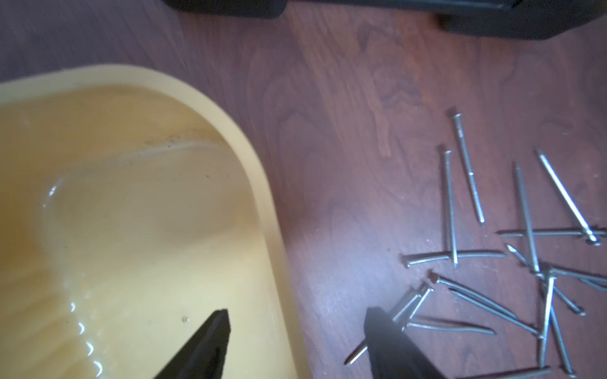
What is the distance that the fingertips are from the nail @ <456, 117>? Approximately 15.0 cm
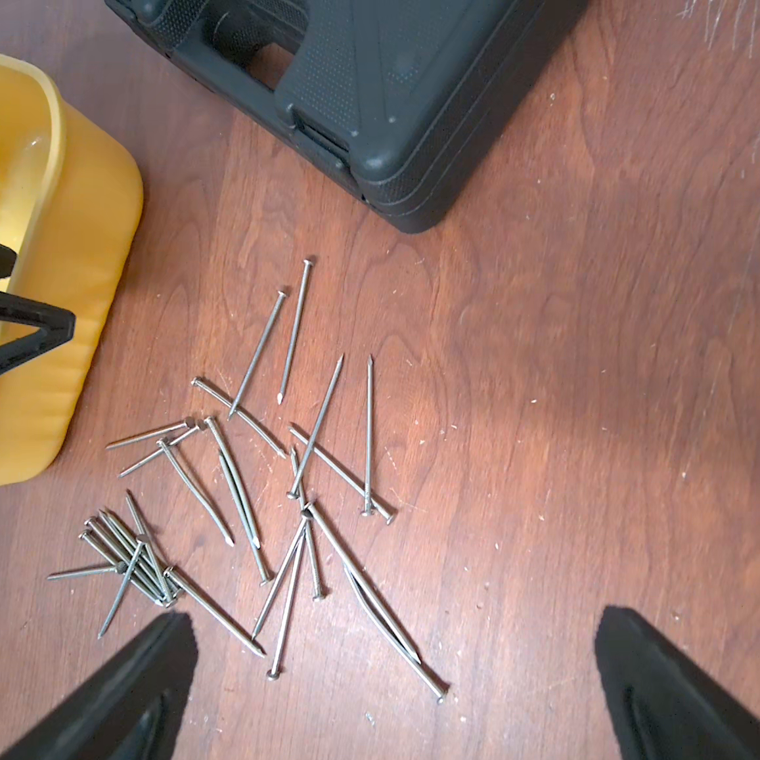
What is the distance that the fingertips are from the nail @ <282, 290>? Approximately 19.1 cm
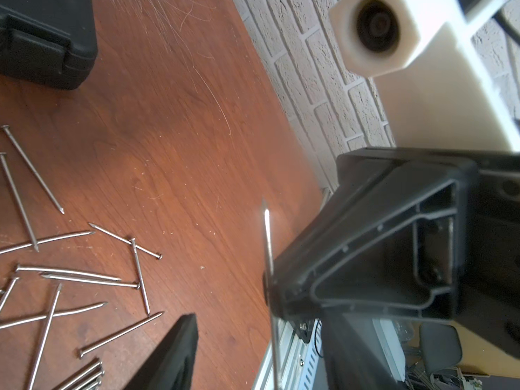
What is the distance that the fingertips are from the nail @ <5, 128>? Approximately 23.4 cm
